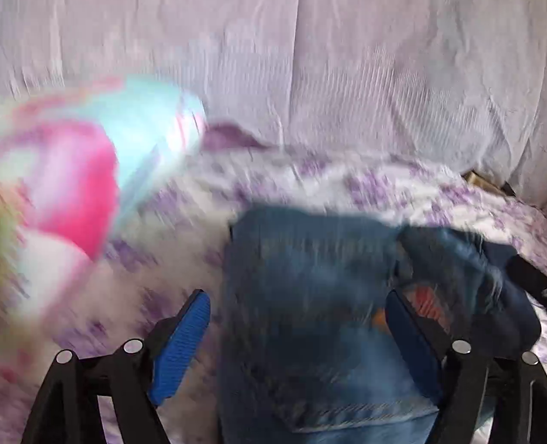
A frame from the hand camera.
Query: Pixel [300, 312] and pixel [233, 276]: which one is nearer to the camera? Answer in a sentence.
Result: Between pixel [300, 312] and pixel [233, 276], the one more in the foreground is pixel [300, 312].
Query: Next: depth of pixel [126, 166] minus depth of pixel [335, 405]. (in inches) Answer in a sentence.
Result: The camera's distance to pixel [126, 166] is greater than its distance to pixel [335, 405] by 5.1 inches.
Query: Of pixel [457, 214] and pixel [369, 434], which has the smaller depth? Answer in a sentence.
Result: From the camera's viewpoint, the closer of pixel [457, 214] and pixel [369, 434] is pixel [369, 434].
Query: Depth reading at pixel [279, 381], in inches? Answer in a sentence.
Result: The distance from the camera to pixel [279, 381] is 3.8 inches.
Query: How much distance lies between pixel [126, 166] and pixel [233, 276], point to point, in inches? Answer in a sentence.
Result: As the crow flies, pixel [126, 166] to pixel [233, 276] is 6.2 inches.
